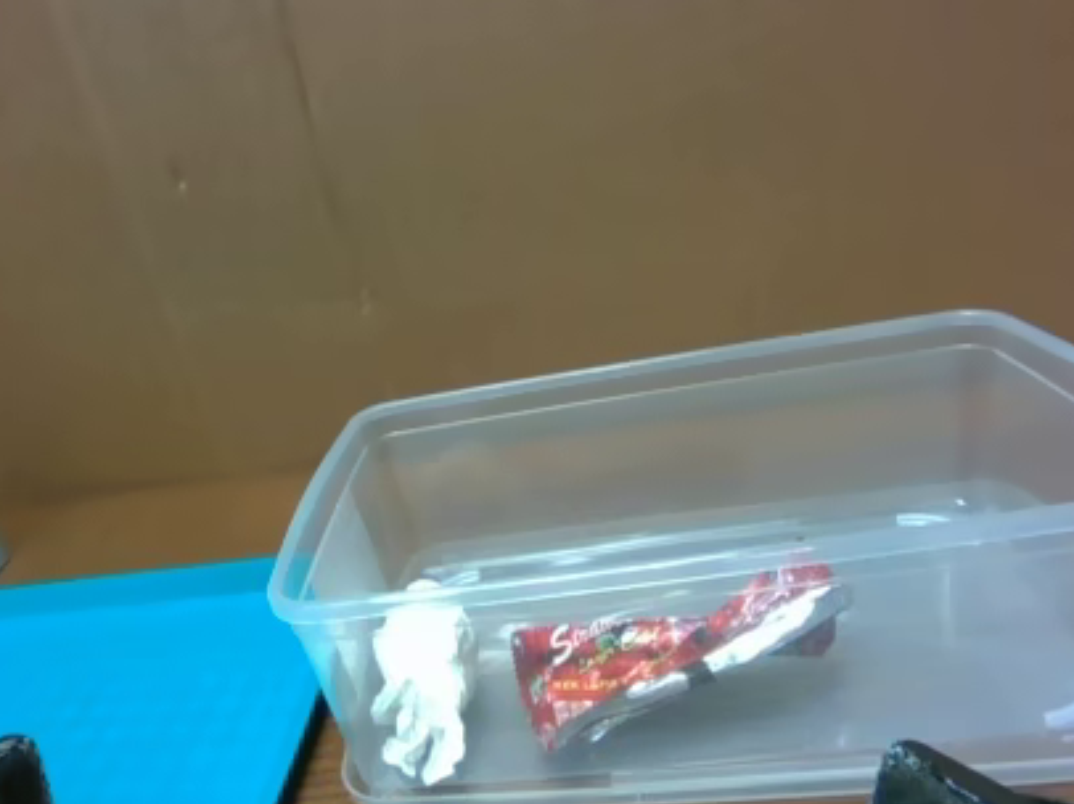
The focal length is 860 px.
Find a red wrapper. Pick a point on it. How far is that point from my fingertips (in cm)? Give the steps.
Where the fingertips would meet: pixel (454, 785), depth ≈ 9.5 cm
Red wrapper: pixel (601, 670), depth ≈ 29.7 cm
Ahead = object depth − fingertip depth = 29.7 − 9.5 = 20.2 cm
Right of the fingertips ≈ 5.1 cm
Down from the fingertips ≈ 3.4 cm
Straight-line distance = √(ahead² + right² + down²) = √(20.2² + 5.1² + 3.4²) = 21.1 cm
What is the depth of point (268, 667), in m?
0.44
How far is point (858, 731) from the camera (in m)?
0.30
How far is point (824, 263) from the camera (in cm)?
55.3
